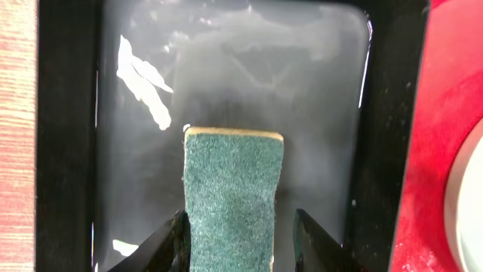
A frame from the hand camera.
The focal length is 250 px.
Input: What lateral offset do the fingertips have to make up to be aligned with the green sponge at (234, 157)? (in centimeters)
Output: left by 0.3 cm
Input: fingertips to the green sponge, forward component along the gripper's pointing direction only? (in centimeters)
Output: 4.4 cm
